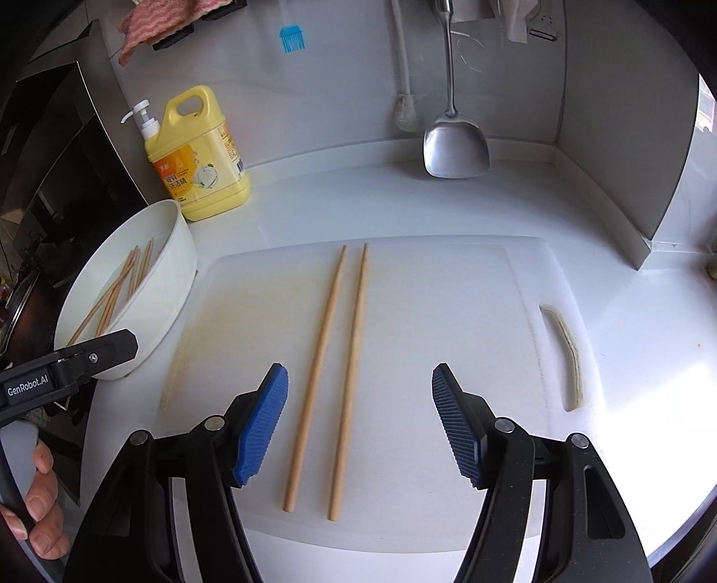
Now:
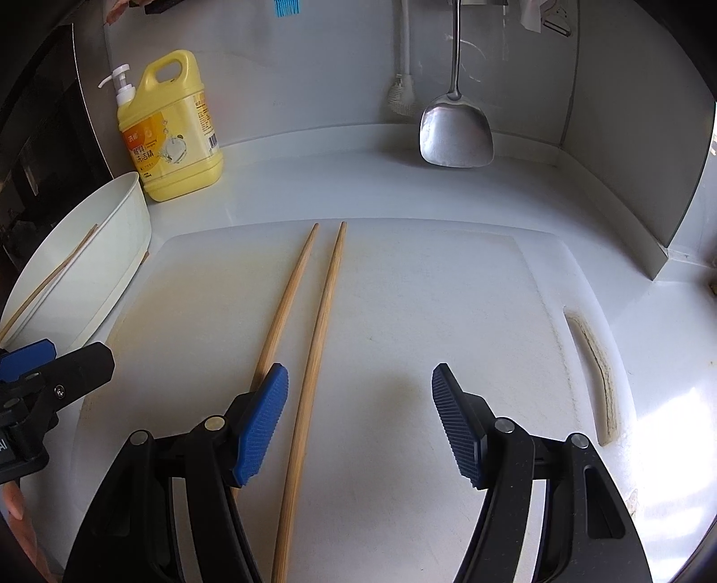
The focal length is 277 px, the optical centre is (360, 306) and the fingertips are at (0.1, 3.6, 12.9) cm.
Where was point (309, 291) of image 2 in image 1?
[345, 304]
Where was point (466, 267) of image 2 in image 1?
[463, 276]
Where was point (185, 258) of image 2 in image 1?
[237, 276]
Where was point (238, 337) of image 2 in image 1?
[291, 347]
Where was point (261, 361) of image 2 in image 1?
[313, 370]
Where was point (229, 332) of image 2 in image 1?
[283, 343]
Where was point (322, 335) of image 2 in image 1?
[357, 340]
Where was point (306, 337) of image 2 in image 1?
[345, 346]
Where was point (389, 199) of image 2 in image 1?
[401, 216]
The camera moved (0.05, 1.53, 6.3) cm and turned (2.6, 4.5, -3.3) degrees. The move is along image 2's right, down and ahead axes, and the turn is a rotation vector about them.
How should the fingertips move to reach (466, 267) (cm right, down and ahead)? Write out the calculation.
In image 1: (463, 276)
Lens distortion: small
Corrected for the turn = (463, 276) rotated by (-2.6, -4.5, 3.3) degrees = (440, 294)
Disparity in y = 294 - 267 = 27 px
Pixels from centre = 294 - 306 = -12 px
Depth = (focal length * move down - pixels from centre * move ahead) / disparity = (277 * 1.53 - (-12) * 6.3) / 27 = (423.81 - (-75.6)) / 27 = 499.41 / 27 = 18.5 cm
Right of the camera ~ 7.5 cm
Down from the camera ~ -2.7 cm
From the fingertips = (right, down, depth) - fingertips = (7.5, -2.7, 18.5) - (0.1, 3.6, 12.9) = (7.4, -6.3, 5.6) cm
Is that point where the fingertips would close? no
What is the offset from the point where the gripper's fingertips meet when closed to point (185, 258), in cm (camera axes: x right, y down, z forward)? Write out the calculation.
In image 1: (237, 276)
Lens distortion: too large to triangulate
Depth ~ 20.8 cm
Right of the camera ~ -15.6 cm
Down from the camera ~ -4.3 cm
From the fingertips = (right, down, depth) - fingertips = (-15.6, -4.3, 20.8) - (0.1, 3.6, 12.9) = (-15.7, -7.9, 7.9) cm
Is that point where the fingertips would close? no
